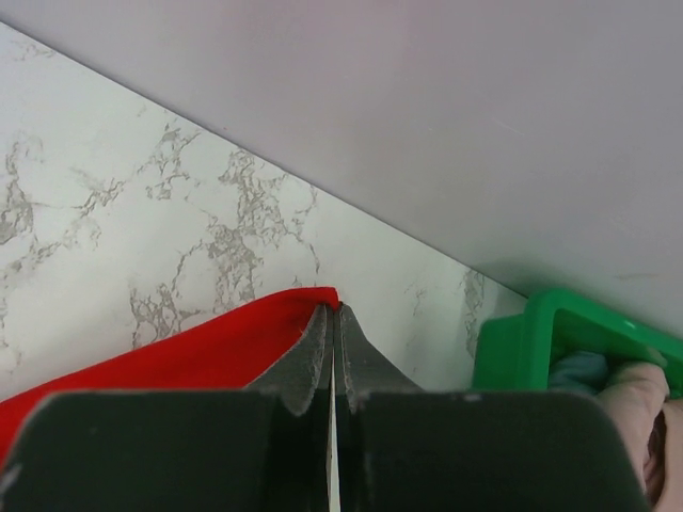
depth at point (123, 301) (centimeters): 19.8
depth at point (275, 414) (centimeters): 3.8
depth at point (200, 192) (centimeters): 22.2
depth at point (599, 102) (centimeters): 13.9
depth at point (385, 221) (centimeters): 26.5
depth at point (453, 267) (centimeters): 28.1
